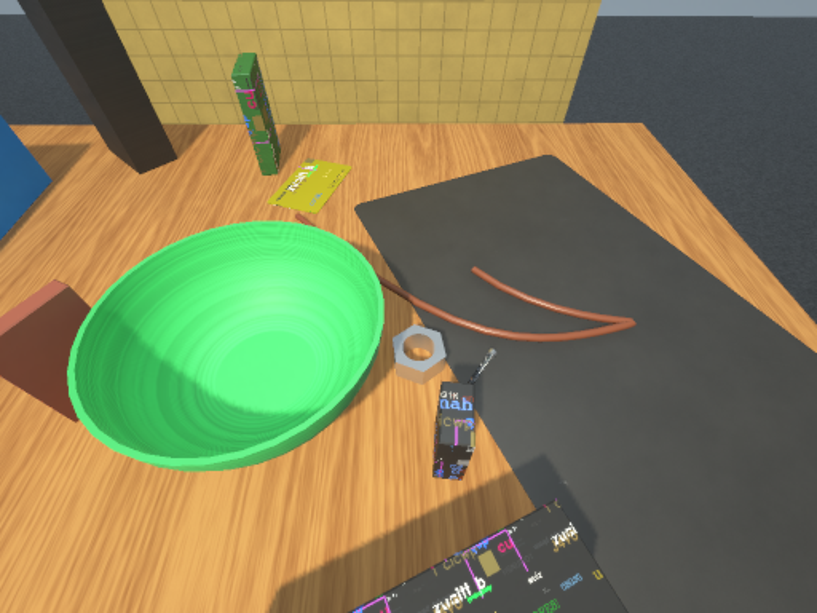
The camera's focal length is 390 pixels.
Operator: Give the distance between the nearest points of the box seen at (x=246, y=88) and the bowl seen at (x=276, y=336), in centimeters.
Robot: 16.0 cm
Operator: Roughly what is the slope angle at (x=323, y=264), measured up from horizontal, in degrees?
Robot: 68°
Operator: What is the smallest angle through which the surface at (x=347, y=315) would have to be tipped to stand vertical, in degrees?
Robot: 39°
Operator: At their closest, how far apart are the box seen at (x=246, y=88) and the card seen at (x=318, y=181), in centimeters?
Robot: 1.4 cm
